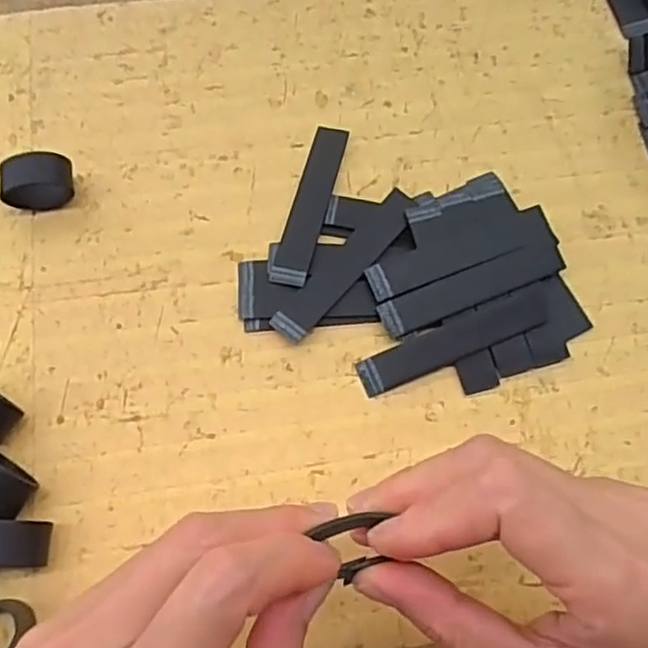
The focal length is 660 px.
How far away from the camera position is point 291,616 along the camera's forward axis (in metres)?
0.194

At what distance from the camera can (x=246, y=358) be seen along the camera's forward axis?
0.304 metres

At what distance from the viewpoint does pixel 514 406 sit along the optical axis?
0.300 metres

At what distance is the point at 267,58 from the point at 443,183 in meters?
0.122

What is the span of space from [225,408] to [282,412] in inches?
1.01

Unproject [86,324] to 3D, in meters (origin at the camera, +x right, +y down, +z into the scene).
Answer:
(-0.110, 0.000, 0.306)

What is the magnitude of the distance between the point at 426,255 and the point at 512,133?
9.5cm

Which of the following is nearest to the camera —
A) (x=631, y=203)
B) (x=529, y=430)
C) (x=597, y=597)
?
(x=597, y=597)

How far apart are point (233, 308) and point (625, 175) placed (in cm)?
21.5

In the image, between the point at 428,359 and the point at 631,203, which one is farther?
the point at 631,203

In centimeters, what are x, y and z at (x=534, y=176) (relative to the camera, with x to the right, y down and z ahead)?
(11.0, -7.7, 34.2)

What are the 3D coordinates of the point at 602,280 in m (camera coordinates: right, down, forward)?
(0.136, -0.021, 0.321)

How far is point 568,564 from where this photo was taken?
169 mm

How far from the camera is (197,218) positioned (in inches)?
12.85

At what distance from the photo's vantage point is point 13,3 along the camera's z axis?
37.3cm

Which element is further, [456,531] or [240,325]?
[240,325]

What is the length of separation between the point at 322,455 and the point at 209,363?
0.217 feet

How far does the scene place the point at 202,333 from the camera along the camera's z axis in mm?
307

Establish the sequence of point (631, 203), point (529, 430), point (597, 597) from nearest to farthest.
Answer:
point (597, 597), point (529, 430), point (631, 203)

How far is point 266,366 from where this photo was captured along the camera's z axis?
303mm

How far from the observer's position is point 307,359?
0.305 meters

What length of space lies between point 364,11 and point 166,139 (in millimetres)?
138

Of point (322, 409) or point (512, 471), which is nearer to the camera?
point (512, 471)
